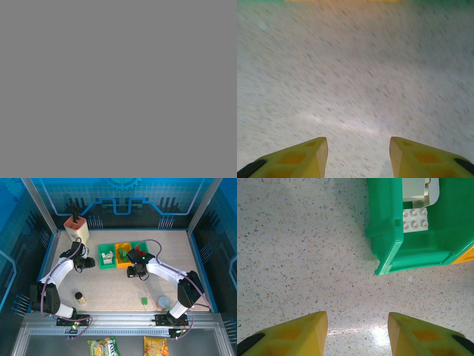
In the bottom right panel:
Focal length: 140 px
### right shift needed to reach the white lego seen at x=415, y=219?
Yes

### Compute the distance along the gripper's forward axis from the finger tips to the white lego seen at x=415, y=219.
Approx. 14.3 cm

